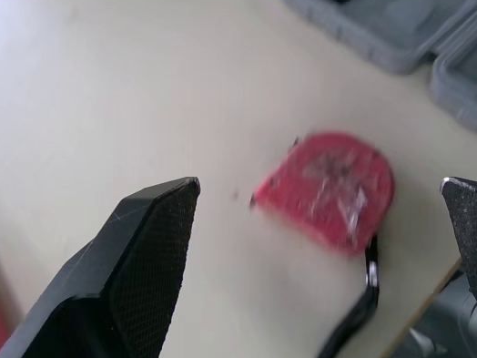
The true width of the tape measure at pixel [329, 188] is 0.055 metres.
